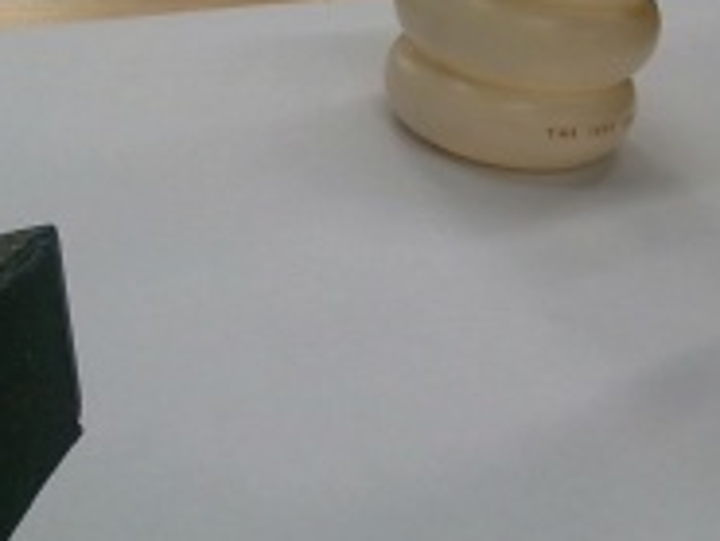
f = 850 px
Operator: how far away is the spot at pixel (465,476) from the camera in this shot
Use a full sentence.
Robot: Measured from the camera, the spot at pixel (465,476) is 195 mm away.
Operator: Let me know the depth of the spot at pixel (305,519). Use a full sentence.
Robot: The camera depth at the spot at pixel (305,519) is 182 mm.
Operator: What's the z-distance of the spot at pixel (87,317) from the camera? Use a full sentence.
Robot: The photo places the spot at pixel (87,317) at a depth of 228 mm.
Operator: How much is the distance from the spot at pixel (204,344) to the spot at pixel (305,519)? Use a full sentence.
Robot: The distance of the spot at pixel (204,344) from the spot at pixel (305,519) is about 61 mm.
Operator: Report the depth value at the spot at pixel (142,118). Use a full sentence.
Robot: The camera is separated from the spot at pixel (142,118) by 324 mm.
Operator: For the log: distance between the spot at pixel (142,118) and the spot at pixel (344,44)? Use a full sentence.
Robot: Going straight from the spot at pixel (142,118) to the spot at pixel (344,44) covers 127 mm.
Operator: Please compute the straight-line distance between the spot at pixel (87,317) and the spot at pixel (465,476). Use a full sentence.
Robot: The real-world distance between the spot at pixel (87,317) and the spot at pixel (465,476) is approximately 107 mm.
